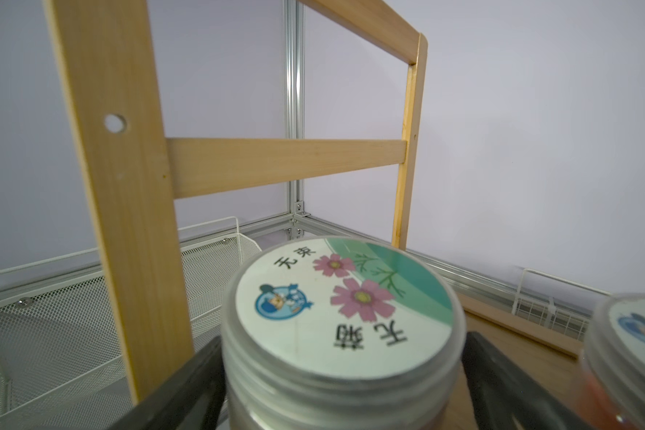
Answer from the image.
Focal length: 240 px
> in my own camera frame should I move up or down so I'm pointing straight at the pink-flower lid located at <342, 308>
Up
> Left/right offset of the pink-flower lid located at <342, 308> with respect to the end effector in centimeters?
0.1 centimeters to the left
